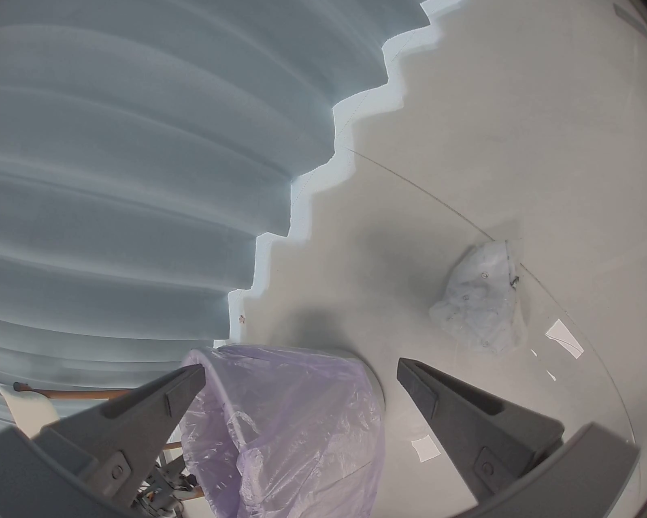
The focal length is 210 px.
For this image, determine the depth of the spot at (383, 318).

Approximately 32 cm.

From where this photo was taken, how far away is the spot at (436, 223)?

That's 29 cm.

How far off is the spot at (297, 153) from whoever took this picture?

Its depth is about 40 cm.

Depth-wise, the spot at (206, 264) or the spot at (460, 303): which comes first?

I'd say the spot at (460, 303).

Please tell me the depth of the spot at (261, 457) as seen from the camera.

Estimated at 10 cm.

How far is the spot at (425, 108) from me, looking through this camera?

Roughly 31 cm.

